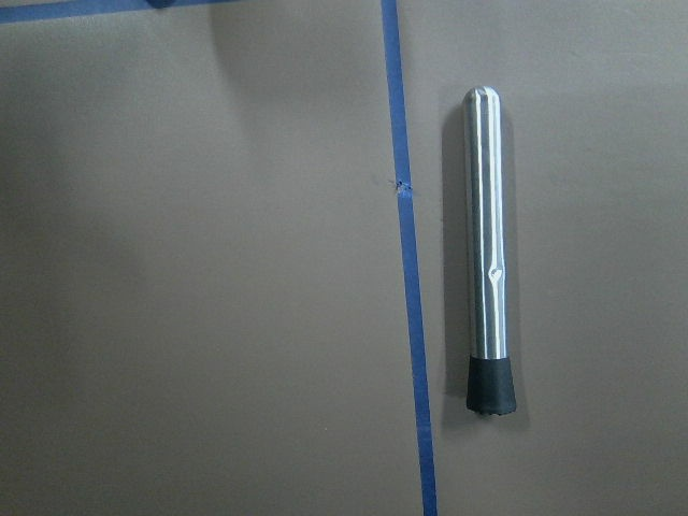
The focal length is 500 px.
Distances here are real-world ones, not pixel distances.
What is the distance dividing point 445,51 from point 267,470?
30.5cm

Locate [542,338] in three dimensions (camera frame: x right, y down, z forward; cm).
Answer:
(13.5, 5.3, 34.1)

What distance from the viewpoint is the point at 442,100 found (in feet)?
1.08

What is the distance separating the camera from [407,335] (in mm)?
338

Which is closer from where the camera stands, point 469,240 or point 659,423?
point 469,240

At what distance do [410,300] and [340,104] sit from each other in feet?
0.45

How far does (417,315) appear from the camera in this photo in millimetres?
338

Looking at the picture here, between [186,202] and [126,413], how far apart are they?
14.8cm

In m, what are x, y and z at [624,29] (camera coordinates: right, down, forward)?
(0.185, -0.153, 0.329)

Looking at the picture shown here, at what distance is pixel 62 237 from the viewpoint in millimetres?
328

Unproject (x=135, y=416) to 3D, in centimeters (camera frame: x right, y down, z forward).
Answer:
(-14.1, 10.5, 33.7)

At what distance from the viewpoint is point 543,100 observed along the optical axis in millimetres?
331

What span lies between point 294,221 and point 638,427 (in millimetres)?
277

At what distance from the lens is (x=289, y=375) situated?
338 mm

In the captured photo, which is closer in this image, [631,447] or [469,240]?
[469,240]

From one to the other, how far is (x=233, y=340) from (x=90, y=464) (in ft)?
0.43

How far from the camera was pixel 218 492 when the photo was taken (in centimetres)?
34.2

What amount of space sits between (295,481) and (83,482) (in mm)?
144

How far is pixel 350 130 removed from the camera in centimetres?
32.9

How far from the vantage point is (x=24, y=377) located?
0.33 metres
